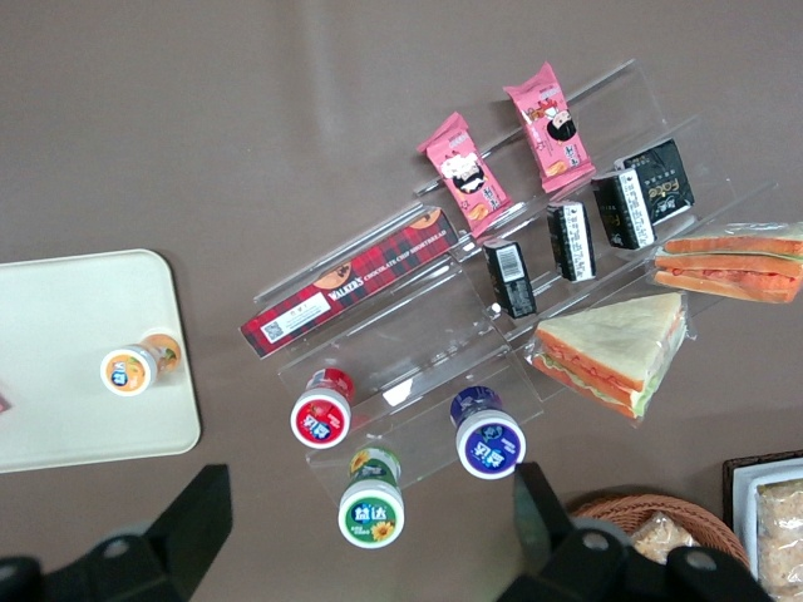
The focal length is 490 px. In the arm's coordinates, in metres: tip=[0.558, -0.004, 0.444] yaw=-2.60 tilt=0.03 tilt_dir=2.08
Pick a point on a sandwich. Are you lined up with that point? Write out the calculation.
Sandwich: at (742, 260)
Spot straight below the gripper: (401, 287)
Error right in the picture ≈ 0.274 m
Error up in the picture ≈ 0.043 m
Picture right, in the arm's axes = (cos(yaw), sin(yaw)) = (cos(-2.60), sin(-2.60)) = (-0.857, -0.516)
Picture up, in the arm's axes = (-sin(yaw), cos(yaw)) = (0.516, -0.857)
Move = error right × picture right + error up × picture up = 0.274 × (-0.857, -0.516) + 0.043 × (0.516, -0.857) = (-0.213, -0.178) m
New position = tip + move = (0.558, -0.004) + (-0.213, -0.178) = (0.345, -0.182) m
Length of the move = √((-0.213)² + (-0.178)²) = 0.278 m
Lined up (within 0.02 m)? 0.278 ≥ 0.02, so no
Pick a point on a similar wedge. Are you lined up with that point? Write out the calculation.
Similar wedge: at (614, 349)
Spot straight below the gripper: (401, 287)
Error right in the picture ≈ 0.173 m
Error up in the picture ≈ -0.026 m
Picture right, in the arm's axes = (cos(yaw), sin(yaw)) = (cos(-2.60), sin(-2.60)) = (-0.857, -0.516)
Picture up, in the arm's axes = (-sin(yaw), cos(yaw)) = (0.516, -0.857)
Move = error right × picture right + error up × picture up = 0.173 × (-0.857, -0.516) + (-0.026) × (0.516, -0.857) = (-0.162, -0.067) m
New position = tip + move = (0.558, -0.004) + (-0.162, -0.067) = (0.396, -0.071) m
Length of the move = √((-0.162)² + (-0.067)²) = 0.175 m
Lined up (within 0.02 m)? 0.175 ≥ 0.02, so no
